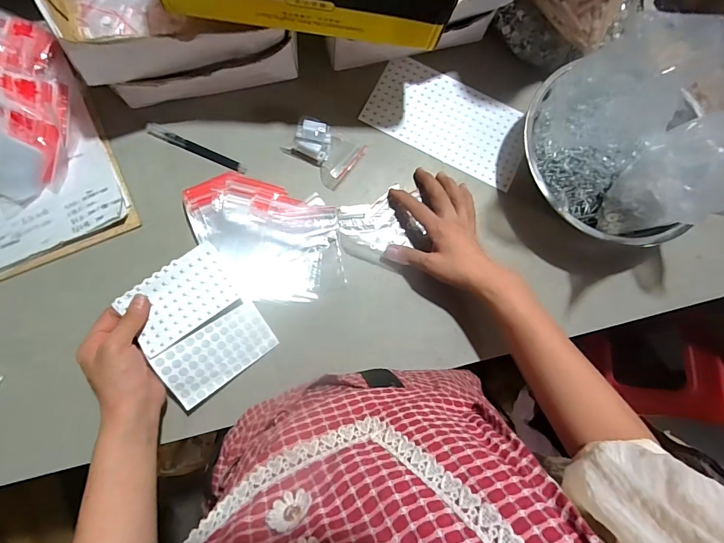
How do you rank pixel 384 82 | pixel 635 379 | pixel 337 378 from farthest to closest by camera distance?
pixel 635 379, pixel 384 82, pixel 337 378

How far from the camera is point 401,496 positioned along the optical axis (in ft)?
0.67

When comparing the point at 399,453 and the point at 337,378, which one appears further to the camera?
the point at 337,378

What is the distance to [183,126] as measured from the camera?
0.49m

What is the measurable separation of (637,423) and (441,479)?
0.27 m

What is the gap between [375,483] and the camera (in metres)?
0.21

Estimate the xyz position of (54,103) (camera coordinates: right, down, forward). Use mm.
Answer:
(-367, -200, 441)

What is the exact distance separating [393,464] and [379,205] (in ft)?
1.12

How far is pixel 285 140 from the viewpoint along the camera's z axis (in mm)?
498

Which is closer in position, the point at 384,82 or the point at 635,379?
the point at 384,82

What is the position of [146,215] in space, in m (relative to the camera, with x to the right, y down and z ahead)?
(-0.273, -0.071, 0.469)

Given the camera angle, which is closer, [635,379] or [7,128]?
[7,128]

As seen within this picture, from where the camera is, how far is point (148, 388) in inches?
14.97

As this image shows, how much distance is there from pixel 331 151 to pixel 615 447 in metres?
0.43

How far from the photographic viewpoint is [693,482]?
26.0cm

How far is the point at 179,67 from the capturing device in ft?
1.39

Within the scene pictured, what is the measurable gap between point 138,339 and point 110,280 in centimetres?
11.8

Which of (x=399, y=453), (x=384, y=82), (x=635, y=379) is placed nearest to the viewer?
(x=399, y=453)

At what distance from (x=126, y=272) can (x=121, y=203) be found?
0.282ft

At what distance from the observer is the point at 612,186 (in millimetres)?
450

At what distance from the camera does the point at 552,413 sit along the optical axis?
1.270 feet

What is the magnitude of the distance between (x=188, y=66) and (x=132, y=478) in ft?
1.43

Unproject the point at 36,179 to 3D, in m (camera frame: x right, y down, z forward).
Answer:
(-0.389, -0.110, 0.441)
